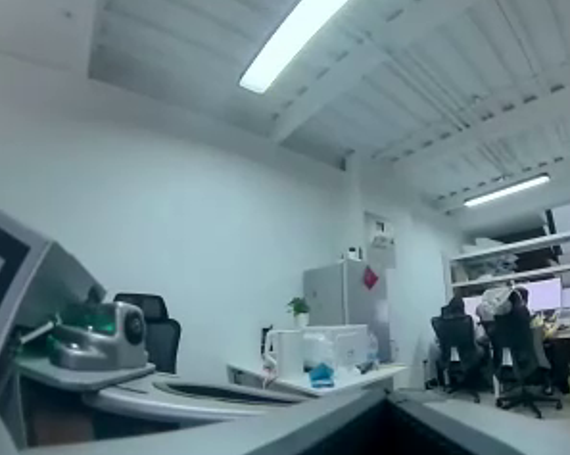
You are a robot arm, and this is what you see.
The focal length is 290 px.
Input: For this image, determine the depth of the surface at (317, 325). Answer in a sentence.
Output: I'd say 2.25 meters.
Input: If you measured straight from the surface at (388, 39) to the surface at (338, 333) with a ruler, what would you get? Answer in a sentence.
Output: I get 1.84 meters.
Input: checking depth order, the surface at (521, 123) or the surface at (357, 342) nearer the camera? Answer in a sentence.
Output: The closer one is the surface at (357, 342).
